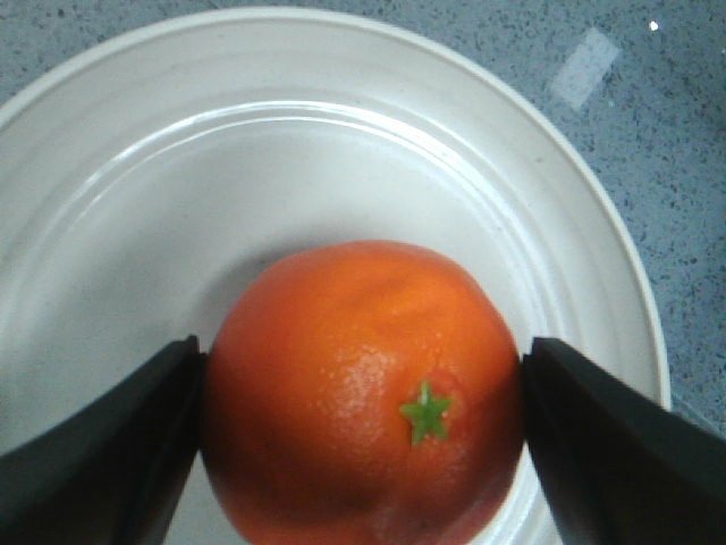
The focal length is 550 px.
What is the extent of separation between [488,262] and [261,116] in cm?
8.5

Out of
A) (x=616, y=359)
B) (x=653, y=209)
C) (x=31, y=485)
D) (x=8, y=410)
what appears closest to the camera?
(x=31, y=485)

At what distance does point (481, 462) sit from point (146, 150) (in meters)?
0.119

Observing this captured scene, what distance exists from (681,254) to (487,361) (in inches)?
5.55

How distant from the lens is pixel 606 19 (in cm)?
22.0

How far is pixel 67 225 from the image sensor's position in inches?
5.95

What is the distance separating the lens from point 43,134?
13.6 centimetres

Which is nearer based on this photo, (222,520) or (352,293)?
(352,293)

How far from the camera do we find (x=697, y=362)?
0.650 feet

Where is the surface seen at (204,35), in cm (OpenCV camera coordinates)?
(-4.2, -5.6, 14.9)

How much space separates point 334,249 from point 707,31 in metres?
0.210

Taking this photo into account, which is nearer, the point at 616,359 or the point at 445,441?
the point at 445,441

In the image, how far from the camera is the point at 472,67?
0.165m

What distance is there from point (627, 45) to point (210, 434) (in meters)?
0.209

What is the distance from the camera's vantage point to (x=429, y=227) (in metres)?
0.179

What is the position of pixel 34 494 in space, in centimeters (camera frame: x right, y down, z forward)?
(-3.7, 2.7, 6.2)

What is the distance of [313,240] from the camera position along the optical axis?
6.66 inches

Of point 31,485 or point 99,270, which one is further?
point 99,270

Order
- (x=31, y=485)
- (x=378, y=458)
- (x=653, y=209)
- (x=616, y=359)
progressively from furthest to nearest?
1. (x=653, y=209)
2. (x=616, y=359)
3. (x=378, y=458)
4. (x=31, y=485)

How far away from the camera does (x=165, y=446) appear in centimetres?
9.4

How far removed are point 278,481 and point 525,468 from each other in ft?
0.327

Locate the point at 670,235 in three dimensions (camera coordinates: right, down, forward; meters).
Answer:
(0.113, -0.004, 0.207)

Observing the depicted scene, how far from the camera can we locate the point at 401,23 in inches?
7.71
